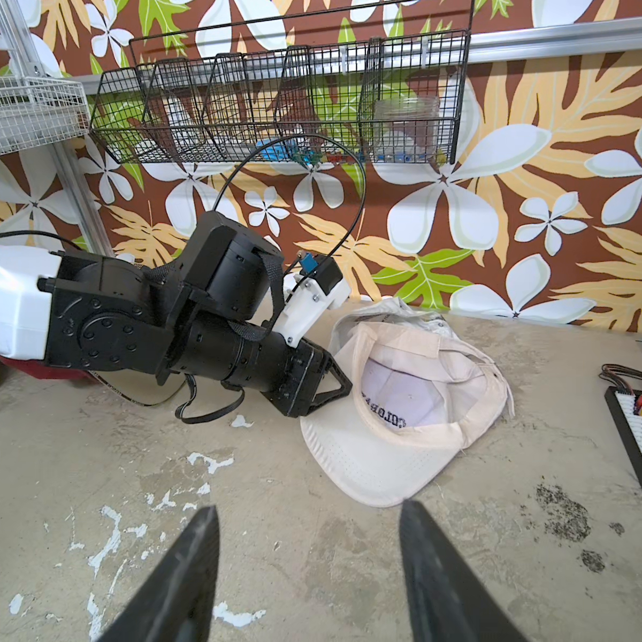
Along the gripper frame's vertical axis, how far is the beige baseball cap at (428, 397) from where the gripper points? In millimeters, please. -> 214 mm down
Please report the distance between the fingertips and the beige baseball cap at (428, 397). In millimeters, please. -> roughly 423 mm
